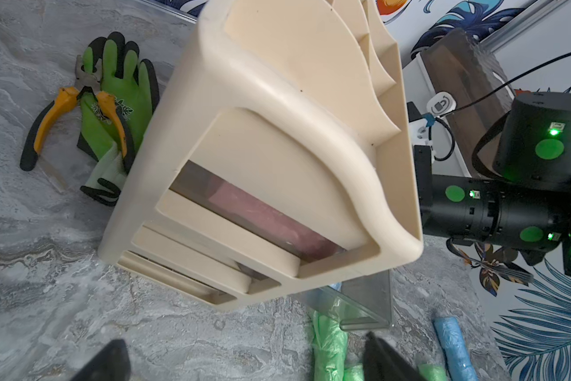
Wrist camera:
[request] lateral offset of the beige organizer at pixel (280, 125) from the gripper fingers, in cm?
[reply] 1.2 to the right
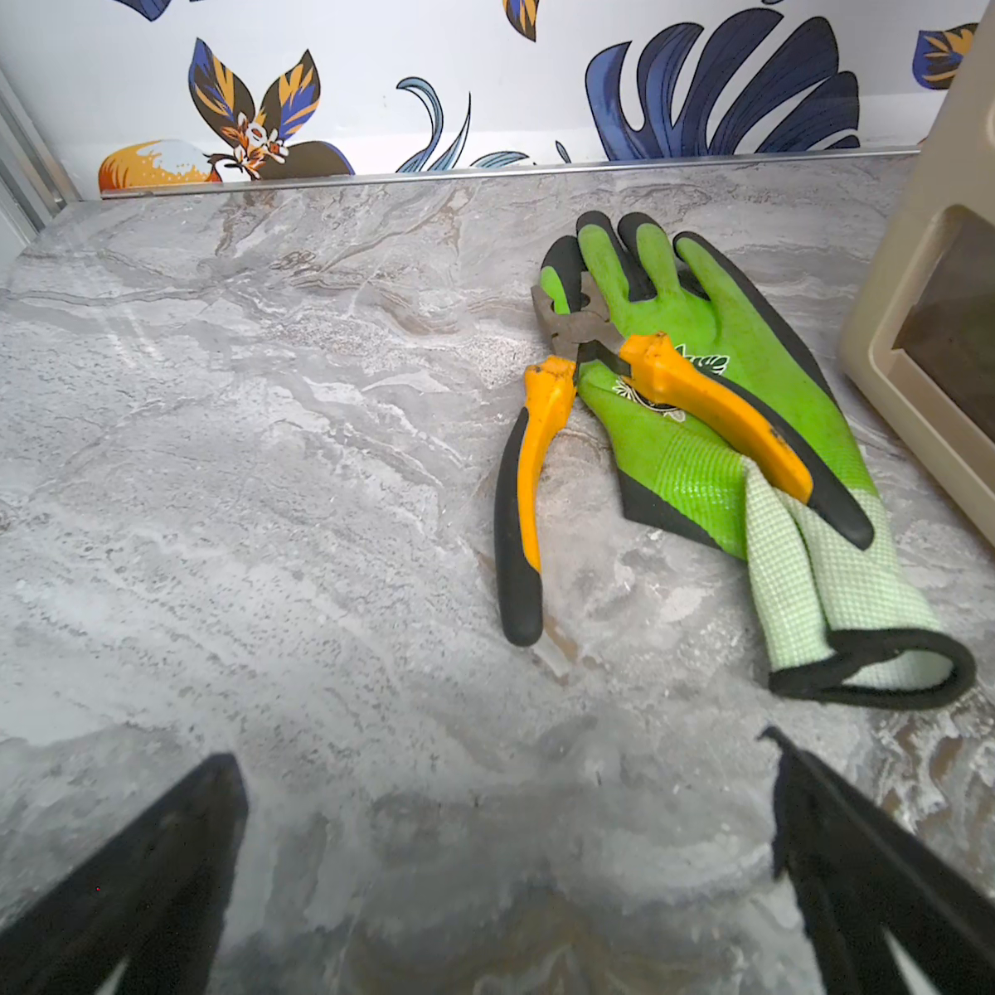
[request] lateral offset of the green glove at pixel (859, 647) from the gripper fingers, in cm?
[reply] 8.8 to the right
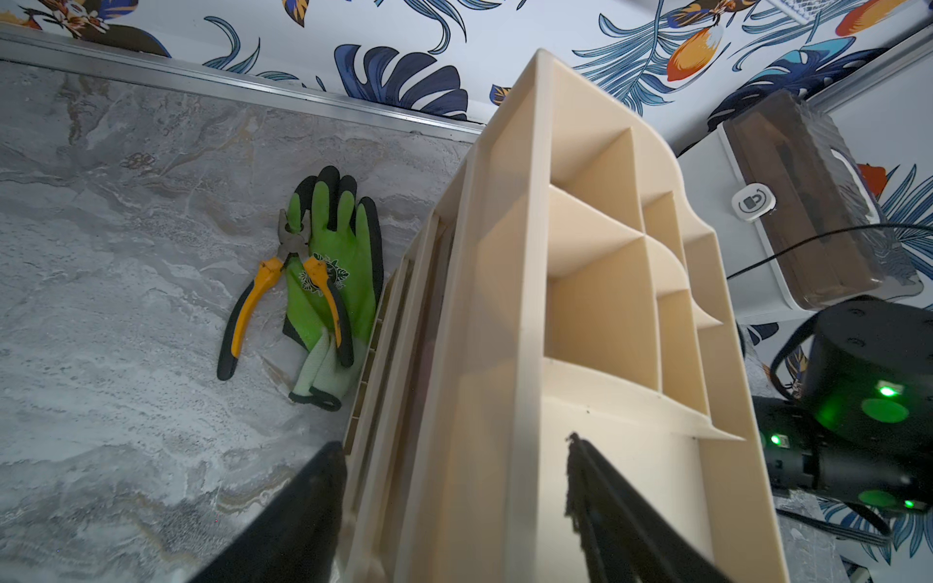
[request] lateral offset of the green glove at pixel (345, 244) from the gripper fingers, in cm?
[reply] 12.2 to the left
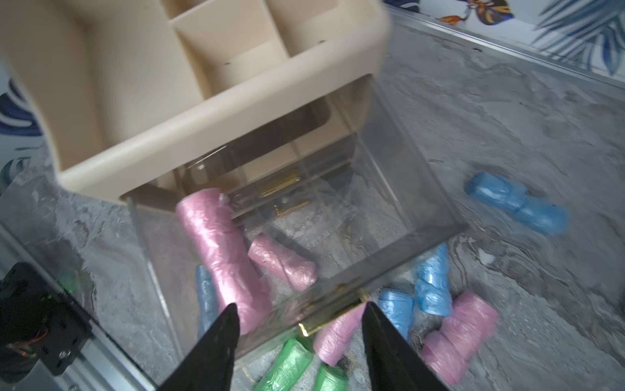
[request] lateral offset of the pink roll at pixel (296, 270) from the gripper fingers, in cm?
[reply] 1.1 to the left
